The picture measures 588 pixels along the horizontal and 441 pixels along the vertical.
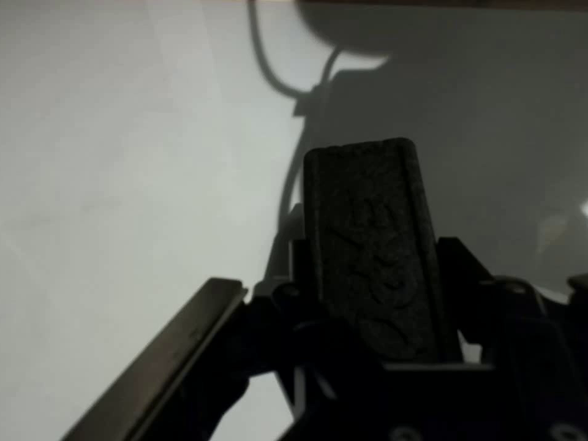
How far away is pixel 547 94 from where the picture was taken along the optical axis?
284mm

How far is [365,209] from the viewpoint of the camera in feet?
0.55

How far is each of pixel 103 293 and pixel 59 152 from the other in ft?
0.41

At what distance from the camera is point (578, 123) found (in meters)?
0.26

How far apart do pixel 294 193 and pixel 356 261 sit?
0.09m

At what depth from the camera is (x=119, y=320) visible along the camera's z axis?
198 mm

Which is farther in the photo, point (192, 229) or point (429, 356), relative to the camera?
point (192, 229)

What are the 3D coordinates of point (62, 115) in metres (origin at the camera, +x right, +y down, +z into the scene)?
(-0.163, -0.074, 0.319)

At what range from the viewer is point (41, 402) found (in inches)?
7.07

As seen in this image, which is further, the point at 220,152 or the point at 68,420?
the point at 220,152

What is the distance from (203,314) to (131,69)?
308mm

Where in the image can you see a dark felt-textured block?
[364, 202]

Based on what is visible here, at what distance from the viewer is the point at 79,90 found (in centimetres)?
34.4

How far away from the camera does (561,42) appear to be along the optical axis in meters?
0.33

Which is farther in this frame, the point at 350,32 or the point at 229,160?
the point at 350,32

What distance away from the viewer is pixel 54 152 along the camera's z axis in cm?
28.6

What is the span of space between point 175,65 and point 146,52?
0.04 meters

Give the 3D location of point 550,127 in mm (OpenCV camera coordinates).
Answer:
(150, -54, 261)
